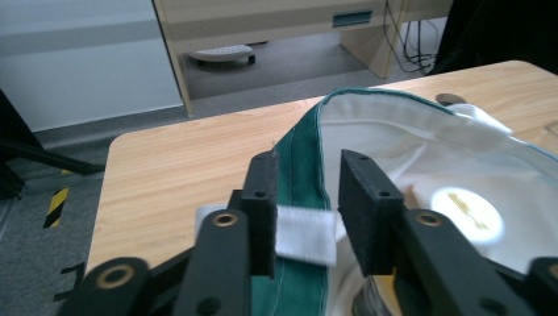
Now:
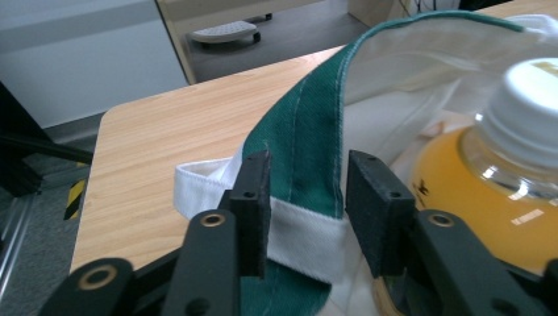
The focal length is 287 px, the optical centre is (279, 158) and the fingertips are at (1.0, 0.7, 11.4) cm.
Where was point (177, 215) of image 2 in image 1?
[179, 245]
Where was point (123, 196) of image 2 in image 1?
[130, 224]
